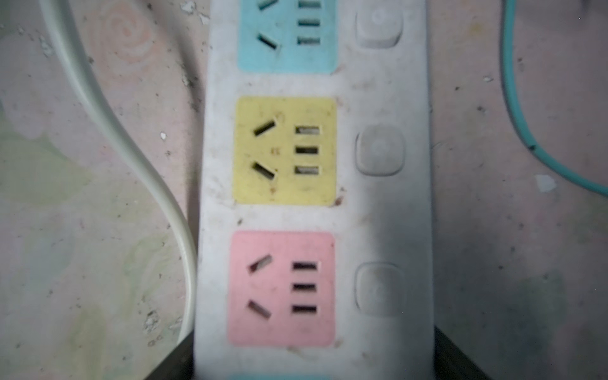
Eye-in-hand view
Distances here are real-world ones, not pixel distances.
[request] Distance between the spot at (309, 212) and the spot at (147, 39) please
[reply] My estimate is 12.2 centimetres.
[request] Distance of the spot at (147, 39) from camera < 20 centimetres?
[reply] Yes.
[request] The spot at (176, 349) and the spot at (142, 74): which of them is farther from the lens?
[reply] The farther one is the spot at (142, 74).
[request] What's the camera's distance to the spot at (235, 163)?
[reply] Looks like 6.4 centimetres.
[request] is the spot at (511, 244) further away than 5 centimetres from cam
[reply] Yes.
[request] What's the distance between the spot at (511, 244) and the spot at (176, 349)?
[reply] The distance is about 15.4 centimetres.
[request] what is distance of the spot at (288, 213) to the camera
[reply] I'd say 6.2 centimetres.
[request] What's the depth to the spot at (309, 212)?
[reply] Estimated at 6.2 centimetres.
